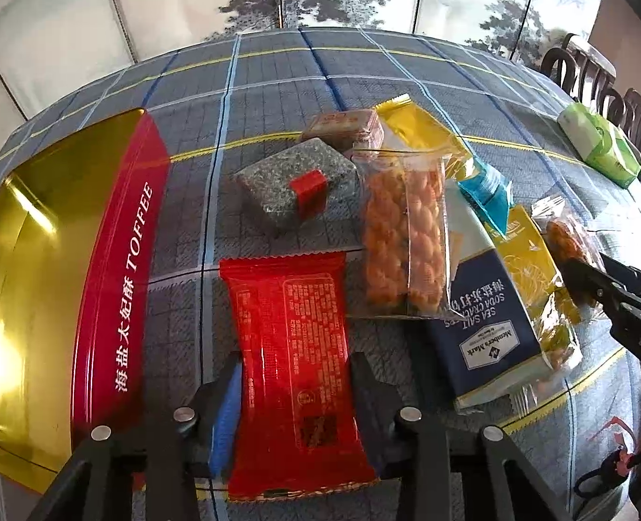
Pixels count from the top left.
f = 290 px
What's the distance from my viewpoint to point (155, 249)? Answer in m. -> approx. 0.15 m
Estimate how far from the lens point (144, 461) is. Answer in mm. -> approx. 52 mm
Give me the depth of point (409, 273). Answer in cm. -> approx. 12 cm
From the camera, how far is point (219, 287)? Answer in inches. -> approx. 6 in
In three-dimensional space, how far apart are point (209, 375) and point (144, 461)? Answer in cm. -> approx. 7 cm
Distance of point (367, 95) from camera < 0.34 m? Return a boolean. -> true
